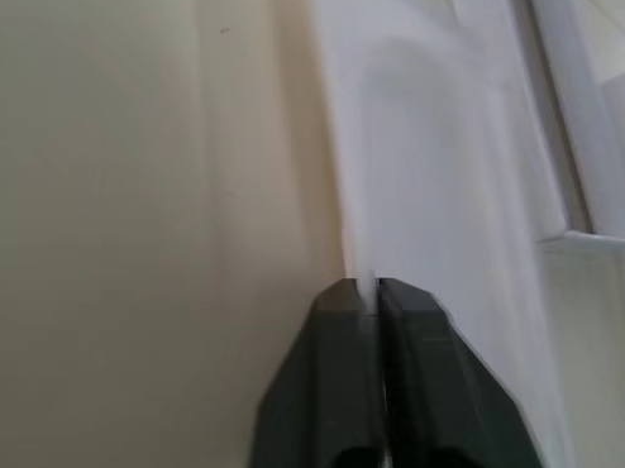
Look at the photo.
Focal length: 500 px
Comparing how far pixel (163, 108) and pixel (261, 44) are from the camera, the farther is pixel (261, 44).
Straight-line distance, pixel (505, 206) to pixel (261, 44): 10.0 cm.
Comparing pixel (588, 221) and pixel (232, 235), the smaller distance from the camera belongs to pixel (232, 235).
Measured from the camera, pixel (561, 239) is 18.6 cm away.
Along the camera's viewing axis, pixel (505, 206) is 16.9 cm out.
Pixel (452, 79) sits 16.6 cm from the camera.
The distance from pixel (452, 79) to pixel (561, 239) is 7.4 cm.
